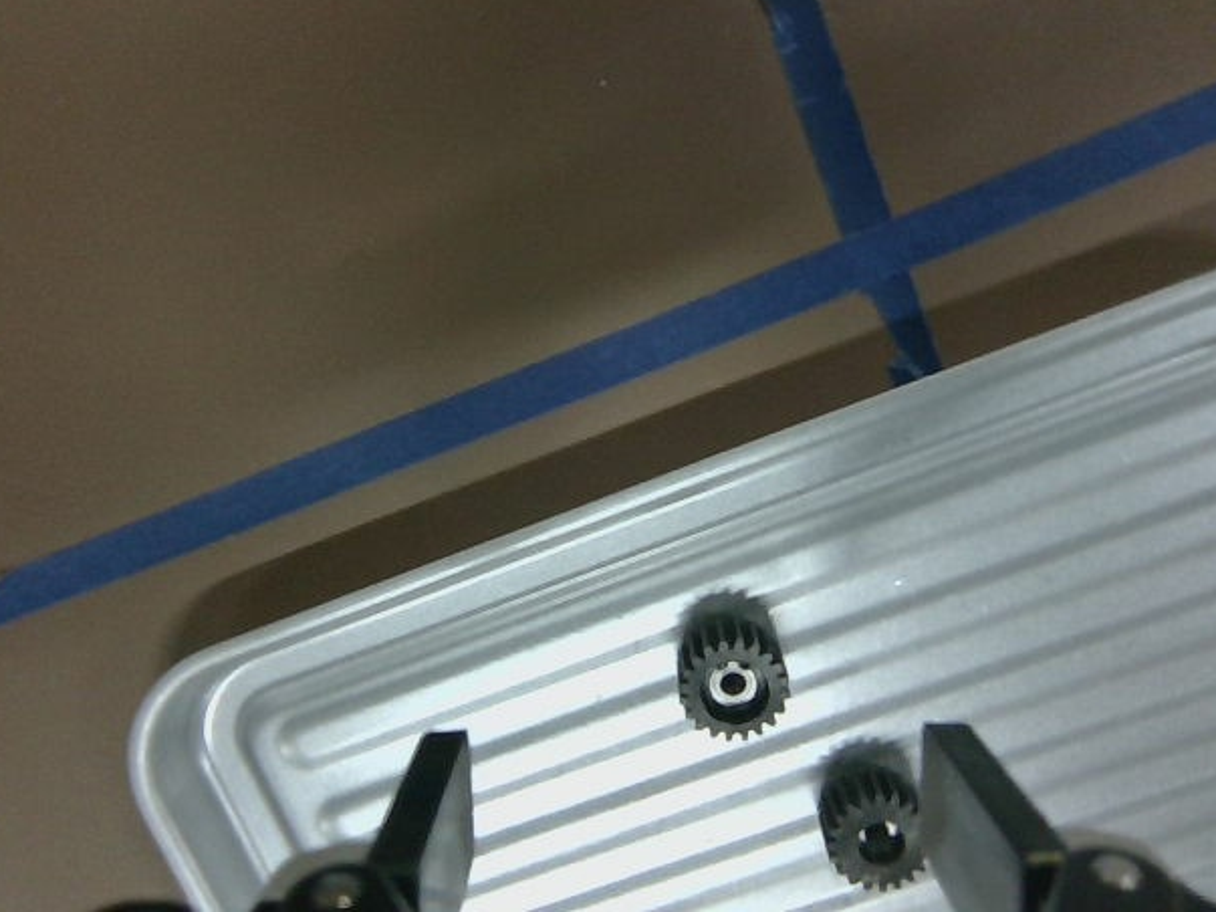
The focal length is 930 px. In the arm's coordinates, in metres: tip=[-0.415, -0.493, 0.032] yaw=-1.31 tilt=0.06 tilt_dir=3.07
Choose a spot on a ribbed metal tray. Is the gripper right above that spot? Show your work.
Ribbed metal tray: pixel (1011, 547)
Where the gripper would land: (688, 715)
Error right in the image ≈ 0.064 m
Error up in the image ≈ 0.031 m
Image right, in the arm's axes = (cos(yaw), sin(yaw)) = (cos(-1.31), sin(-1.31)) = (0.258, -0.966)
Image up, in the arm's axes = (-sin(yaw), cos(yaw)) = (0.966, 0.258)
Move = error right * image right + error up * image up = 0.064 * (0.258, -0.966) + 0.031 * (0.966, 0.258) = (0.046, -0.054) m
New position = tip + move = (-0.415, -0.493) + (0.046, -0.054) = (-0.369, -0.547) m
Distance to move = sqrt(0.046^2 + (-0.054)^2) = 0.071 m
Lined up (within 0.02 m)? 0.071 >= 0.02, so no
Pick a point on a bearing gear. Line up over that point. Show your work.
Bearing gear: pixel (733, 680)
Where the gripper would land: (688, 715)
Error right in the image ≈ 0.010 m
Error up in the image ≈ 0.005 m
Image right, in the arm's axes = (cos(yaw), sin(yaw)) = (cos(-1.31), sin(-1.31)) = (0.258, -0.966)
Image up, in the arm's axes = (-sin(yaw), cos(yaw)) = (0.966, 0.258)
Move = error right * image right + error up * image up = 0.010 * (0.258, -0.966) + 0.005 * (0.966, 0.258) = (0.007, -0.008) m
New position = tip + move = (-0.415, -0.493) + (0.007, -0.008) = (-0.408, -0.501) m
Distance to move = sqrt(0.007^2 + (-0.008)^2) = 0.011 m
Lined up already (within 0.02 m)? 0.011 < 0.02, so yes
